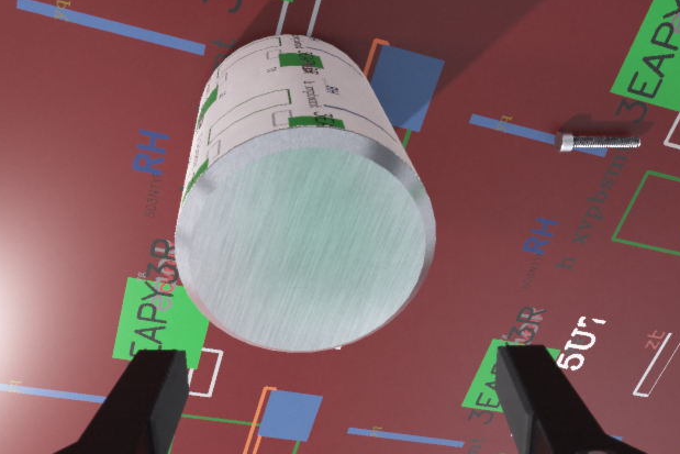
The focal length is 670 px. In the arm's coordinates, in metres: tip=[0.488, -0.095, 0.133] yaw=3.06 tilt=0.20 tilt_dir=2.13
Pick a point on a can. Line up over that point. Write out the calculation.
Can: at (299, 201)
Where the gripper would land: (318, 239)
Offset right in the picture ≈ -0.005 m
Offset up in the picture ≈ 0.013 m
Picture right, in the arm's axes = (cos(yaw), sin(yaw)) = (cos(3.06), sin(3.06)) = (-0.997, 0.082)
Picture up, in the arm's axes = (-sin(yaw), cos(yaw)) = (-0.082, -0.997)
Move = offset right × picture right + offset up × picture up = -0.005 × (-0.997, 0.082) + 0.013 × (-0.082, -0.997) = (0.004, -0.013) m
Target = tip + move = (0.488, -0.095) + (0.004, -0.013) = (0.492, -0.108) m
Length of the move = √(0.004² + (-0.013)²) = 0.014 m
Already lined up (within 0.02 m)? 0.014 < 0.02, so yes
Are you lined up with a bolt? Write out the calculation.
Bolt: at (569, 142)
Where the gripper would land: (318, 239)
Offset right in the picture ≈ 0.120 m
Offset up in the picture ≈ -0.018 m, after correcting for the viewing angle (in raw pixels, the point is above the landing spot)
Picture right, in the arm's axes = (cos(yaw), sin(yaw)) = (cos(3.06), sin(3.06)) = (-0.997, 0.082)
Picture up, in the arm's axes = (-sin(yaw), cos(yaw)) = (-0.082, -0.997)
Move = offset right × picture right + offset up × picture up = 0.120 × (-0.997, 0.082) + (-0.018) × (-0.082, -0.997) = (-0.118, 0.028) m
Target = tip + move = (0.488, -0.095) + (-0.118, 0.028) = (0.370, -0.067) m
Length of the move = √((-0.118)² + 0.028²) = 0.121 m
Lined up (within 0.02 m)? 0.121 ≥ 0.02, so no
